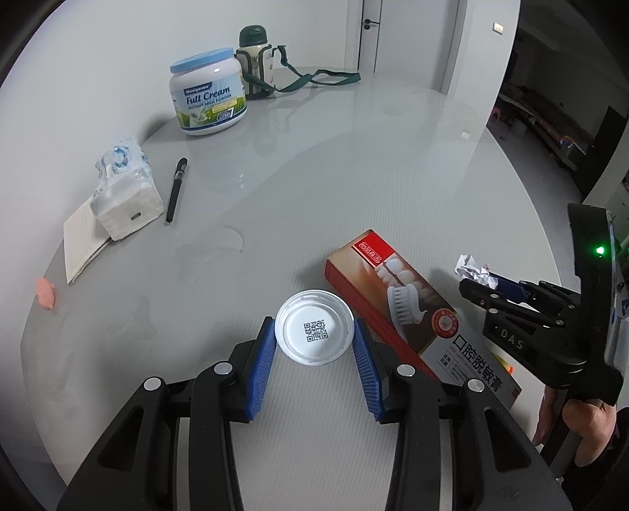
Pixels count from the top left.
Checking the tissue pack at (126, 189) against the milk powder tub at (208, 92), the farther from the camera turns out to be the milk powder tub.
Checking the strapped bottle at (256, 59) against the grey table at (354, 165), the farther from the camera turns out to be the strapped bottle.
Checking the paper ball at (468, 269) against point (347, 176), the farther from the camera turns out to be point (347, 176).
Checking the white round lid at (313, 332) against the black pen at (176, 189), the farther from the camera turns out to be the black pen.
